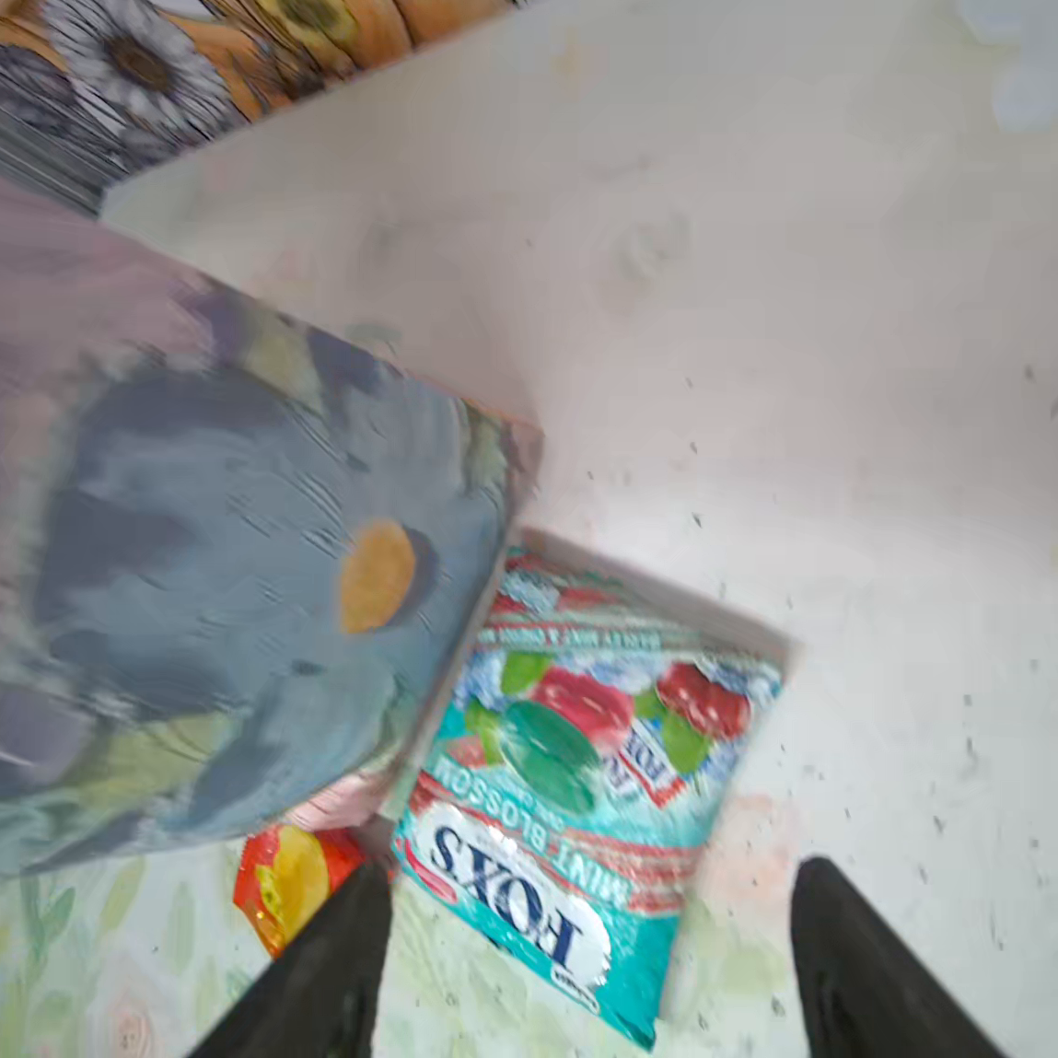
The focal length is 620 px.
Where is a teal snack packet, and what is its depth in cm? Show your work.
Location: (605, 713)
Endpoints: (438, 734), (704, 844)
Span in pixels = sqrt((704 - 438)^2 + (844 - 734)^2) = 288 px
Actual span: about 11.7 cm
Depth = focal length * actual span / span in pixels = 620 * 11.7 / 288 = 25.2 cm
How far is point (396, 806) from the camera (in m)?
0.301
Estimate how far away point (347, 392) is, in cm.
19.0
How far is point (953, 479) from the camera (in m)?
0.224
